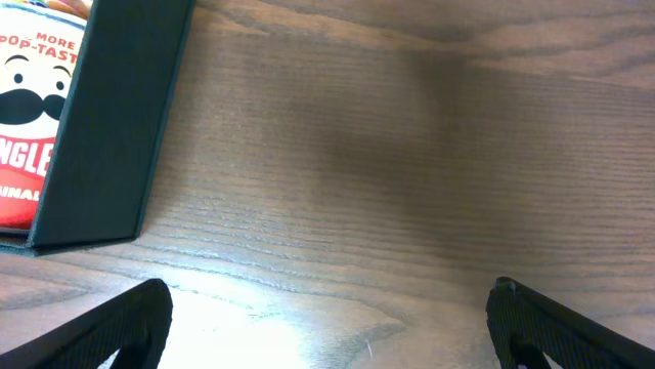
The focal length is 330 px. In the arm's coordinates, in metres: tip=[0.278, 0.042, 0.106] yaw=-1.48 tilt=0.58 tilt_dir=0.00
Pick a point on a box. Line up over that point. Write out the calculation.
Box: at (115, 113)
Spot straight below the gripper: (313, 265)
Offset right in the picture ≈ -0.105 m
Offset up in the picture ≈ 0.081 m
Picture right, in the arm's axes = (cos(yaw), sin(yaw)) = (cos(-1.48), sin(-1.48)) = (0.091, -0.996)
Picture up, in the arm's axes = (-sin(yaw), cos(yaw)) = (0.996, 0.091)
Move = offset right * picture right + offset up * picture up = -0.105 * (0.091, -0.996) + 0.081 * (0.996, 0.091) = (0.071, 0.112) m
New position = tip + move = (0.278, 0.042) + (0.071, 0.112) = (0.349, 0.154) m
Distance to move = sqrt(0.071^2 + 0.112^2) = 0.133 m
Lined up already (within 0.02 m)? 0.133 >= 0.02, so no
